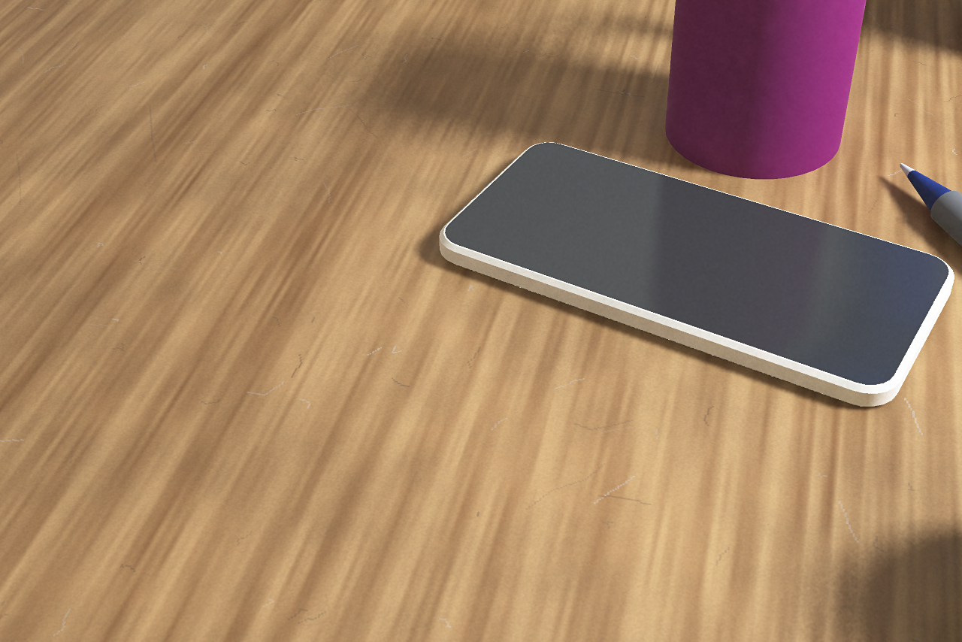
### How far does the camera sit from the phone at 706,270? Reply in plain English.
It's 42.7 cm away.

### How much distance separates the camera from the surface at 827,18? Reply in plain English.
Roughly 44.5 cm.

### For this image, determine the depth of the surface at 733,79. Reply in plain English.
I'd estimate 46.0 cm.

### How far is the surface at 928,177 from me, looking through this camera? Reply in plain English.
Estimated at 48.1 cm.

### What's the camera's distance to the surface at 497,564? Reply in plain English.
I'd estimate 34.5 cm.

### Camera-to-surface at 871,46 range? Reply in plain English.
55.7 cm or so.

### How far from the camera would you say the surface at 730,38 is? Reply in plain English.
About 45.2 cm from the camera.

